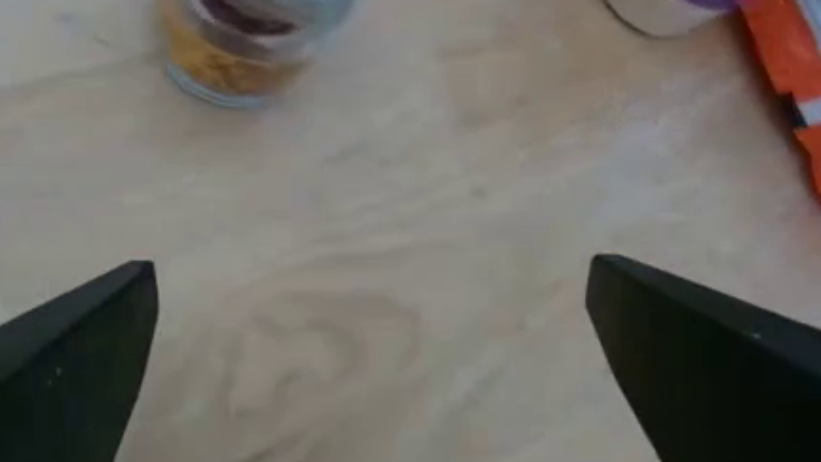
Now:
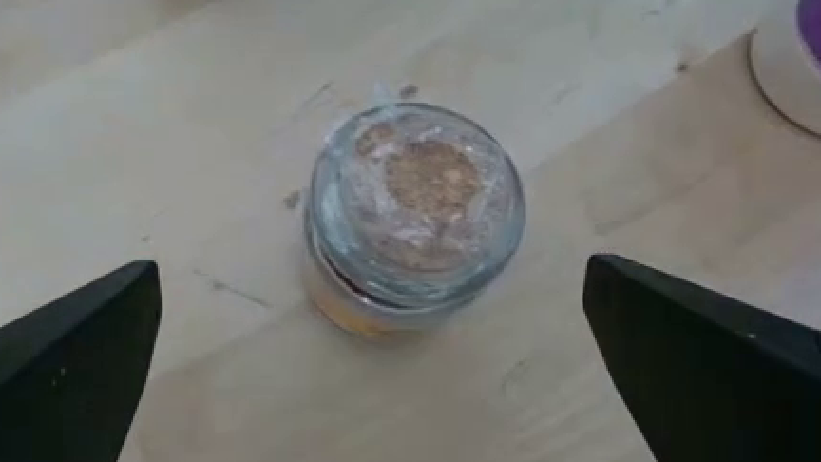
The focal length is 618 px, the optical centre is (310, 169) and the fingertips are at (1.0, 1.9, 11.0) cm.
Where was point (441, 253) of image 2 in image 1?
out of view
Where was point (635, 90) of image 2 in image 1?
out of view
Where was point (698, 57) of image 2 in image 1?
out of view
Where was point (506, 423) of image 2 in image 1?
[330, 197]
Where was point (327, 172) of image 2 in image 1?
out of view
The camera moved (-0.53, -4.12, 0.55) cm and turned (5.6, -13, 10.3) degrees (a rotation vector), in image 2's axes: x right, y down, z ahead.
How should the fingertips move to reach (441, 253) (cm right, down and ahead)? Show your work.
Match in image 1: out of view, so can't triangulate
Depth by eye ≈ 10.0 cm
Right of the camera = (x - centre x) × depth / focal length = (441 - 310) × 10.0 / 618 = 2.1 cm
Down from the camera = (y - centre y) × depth / focal length = (253 - 169) × 10.0 / 618 = 1.4 cm
Offset = (right, down, depth) - fingertips = (2.1, 1.4, 10.0) - (1.0, 1.9, 11.0) = (1.1, -0.5, -1.0) cm
Is that point where the fingertips would close? yes
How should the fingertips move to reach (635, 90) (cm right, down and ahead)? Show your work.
Match in image 1: out of view, so can't triangulate
Depth by eye ≈ 17.8 cm
Right of the camera = (x - centre x) × depth / focal length = (635 - 310) × 17.8 / 618 = 9.4 cm
Down from the camera = (y - centre y) × depth / focal length = (90 - 169) × 17.8 / 618 = -2.3 cm
Offset = (right, down, depth) - fingertips = (9.4, -2.3, 17.8) - (1.0, 1.9, 11.0) = (8.4, -4.2, 6.8) cm
Is that point where the fingertips would close? no
